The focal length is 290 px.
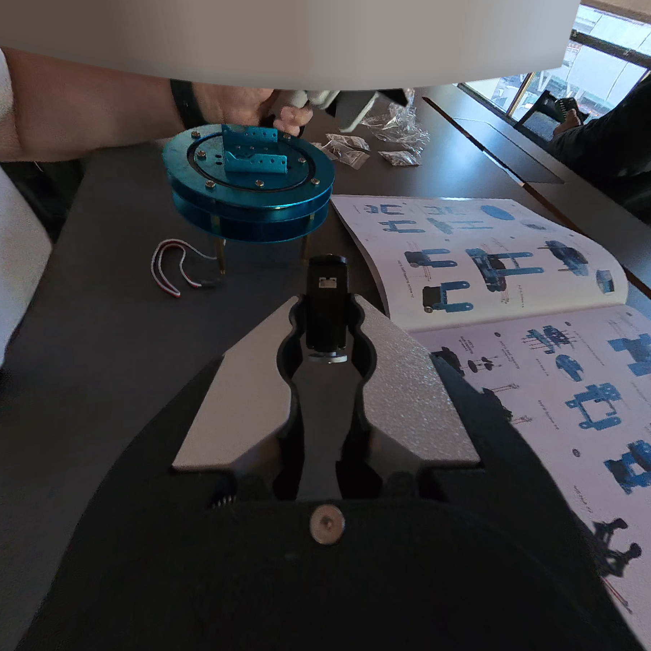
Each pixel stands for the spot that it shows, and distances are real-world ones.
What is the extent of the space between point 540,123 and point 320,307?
2.830m

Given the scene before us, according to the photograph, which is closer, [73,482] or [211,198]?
[73,482]

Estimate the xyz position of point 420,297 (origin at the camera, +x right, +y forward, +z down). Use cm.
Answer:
(8.0, 23.9, -2.4)

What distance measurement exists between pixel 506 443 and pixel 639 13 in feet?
14.447

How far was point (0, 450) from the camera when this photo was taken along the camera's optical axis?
0.148 metres

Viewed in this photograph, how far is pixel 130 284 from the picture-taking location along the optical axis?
0.220 metres

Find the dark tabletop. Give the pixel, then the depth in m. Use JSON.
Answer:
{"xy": [98, 350], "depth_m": 0.186}

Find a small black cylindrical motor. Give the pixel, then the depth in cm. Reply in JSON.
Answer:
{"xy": [326, 312], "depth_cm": 13.6}

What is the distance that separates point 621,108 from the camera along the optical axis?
2.065 ft

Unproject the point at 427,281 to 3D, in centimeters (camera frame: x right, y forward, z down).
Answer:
(8.8, 24.5, -3.8)

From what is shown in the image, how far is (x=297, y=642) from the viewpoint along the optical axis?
0.039 m

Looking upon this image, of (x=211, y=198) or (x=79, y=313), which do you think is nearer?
(x=211, y=198)

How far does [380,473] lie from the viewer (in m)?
0.075

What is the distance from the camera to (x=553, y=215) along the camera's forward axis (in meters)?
0.408

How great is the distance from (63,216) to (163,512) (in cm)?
168.2

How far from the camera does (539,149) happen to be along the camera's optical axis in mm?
577

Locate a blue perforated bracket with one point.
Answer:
[253,151]

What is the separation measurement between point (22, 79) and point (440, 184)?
1.497ft

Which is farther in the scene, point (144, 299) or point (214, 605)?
point (144, 299)

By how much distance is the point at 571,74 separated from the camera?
2.994 m
